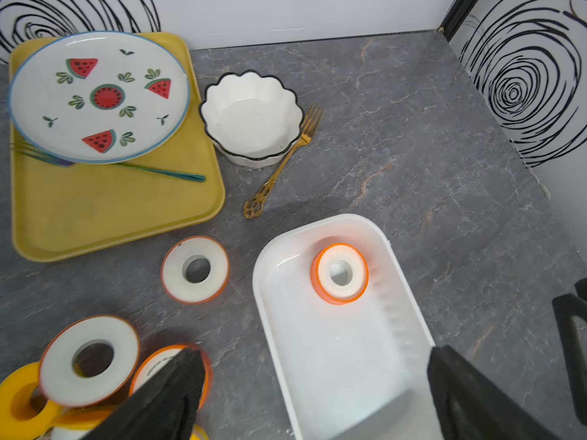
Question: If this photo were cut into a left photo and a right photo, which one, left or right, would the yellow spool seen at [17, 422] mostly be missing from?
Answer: Right

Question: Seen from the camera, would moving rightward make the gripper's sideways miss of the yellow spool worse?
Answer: Yes

